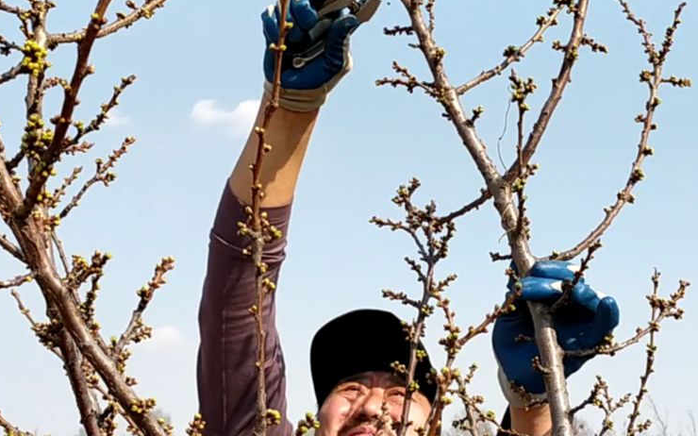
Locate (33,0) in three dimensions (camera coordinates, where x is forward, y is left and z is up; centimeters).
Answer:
(103, 35, 24)

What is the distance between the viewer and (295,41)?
2283 millimetres

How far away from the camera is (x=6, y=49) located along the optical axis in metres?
1.14

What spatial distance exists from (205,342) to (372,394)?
0.56 meters

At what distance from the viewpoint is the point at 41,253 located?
36.8 inches

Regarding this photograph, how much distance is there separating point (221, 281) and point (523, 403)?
0.87 metres

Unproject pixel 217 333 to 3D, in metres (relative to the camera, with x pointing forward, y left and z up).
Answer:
(2.33, 0.34, -0.30)

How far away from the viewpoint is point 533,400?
1.75 metres

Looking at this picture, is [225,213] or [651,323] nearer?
[651,323]

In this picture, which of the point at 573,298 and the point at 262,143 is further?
the point at 573,298

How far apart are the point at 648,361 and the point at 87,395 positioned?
1157mm

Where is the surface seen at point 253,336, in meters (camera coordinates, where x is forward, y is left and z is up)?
(2.34, 0.25, -0.31)

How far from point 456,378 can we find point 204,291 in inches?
43.8

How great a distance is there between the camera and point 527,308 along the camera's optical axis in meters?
1.75

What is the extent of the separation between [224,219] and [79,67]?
59.4 inches

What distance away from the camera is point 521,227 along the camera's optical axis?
1622 mm

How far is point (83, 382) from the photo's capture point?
1226 mm

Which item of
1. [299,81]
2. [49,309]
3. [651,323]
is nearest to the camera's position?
[49,309]

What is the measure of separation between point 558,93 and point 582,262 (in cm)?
32

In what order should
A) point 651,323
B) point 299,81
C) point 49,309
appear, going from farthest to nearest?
point 299,81 > point 651,323 > point 49,309

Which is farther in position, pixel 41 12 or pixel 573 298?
pixel 573 298

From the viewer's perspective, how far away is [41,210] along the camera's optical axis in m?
1.01

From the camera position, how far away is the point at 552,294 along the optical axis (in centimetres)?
159
